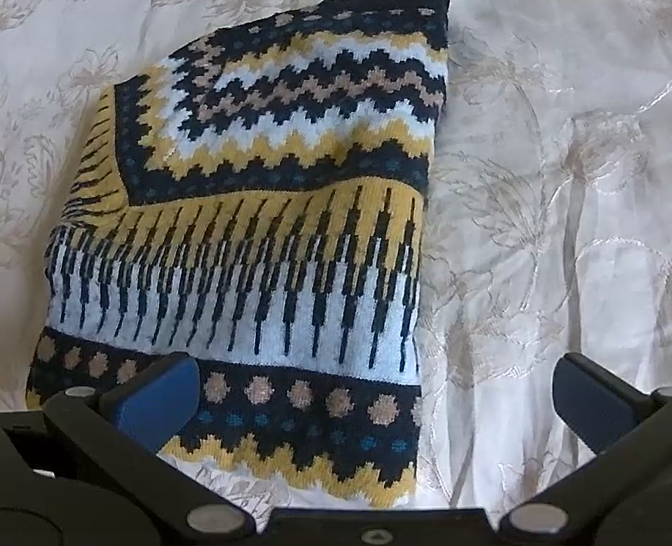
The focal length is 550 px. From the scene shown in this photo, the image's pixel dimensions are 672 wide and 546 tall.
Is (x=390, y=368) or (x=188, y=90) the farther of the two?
(x=188, y=90)

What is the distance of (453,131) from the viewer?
0.27 m

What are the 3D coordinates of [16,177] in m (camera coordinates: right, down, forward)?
(-0.240, -0.067, 0.352)

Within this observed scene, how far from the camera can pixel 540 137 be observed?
259 mm

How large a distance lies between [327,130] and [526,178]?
3.87 inches

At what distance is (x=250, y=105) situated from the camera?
0.27 metres

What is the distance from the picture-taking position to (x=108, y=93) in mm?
314

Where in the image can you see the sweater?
(256, 235)

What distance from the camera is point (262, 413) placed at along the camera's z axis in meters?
0.21

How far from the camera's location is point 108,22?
1.316ft

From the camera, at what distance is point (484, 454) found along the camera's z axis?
204 millimetres

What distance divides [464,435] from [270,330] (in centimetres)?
8.9

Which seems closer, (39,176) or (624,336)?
(624,336)

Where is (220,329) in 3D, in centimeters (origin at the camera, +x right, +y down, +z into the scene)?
(-4.9, 2.4, 22.4)

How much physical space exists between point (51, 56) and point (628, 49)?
0.45 m

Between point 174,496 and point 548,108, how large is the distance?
269 millimetres

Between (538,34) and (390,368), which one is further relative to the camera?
(538,34)

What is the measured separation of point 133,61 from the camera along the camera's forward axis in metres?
0.37
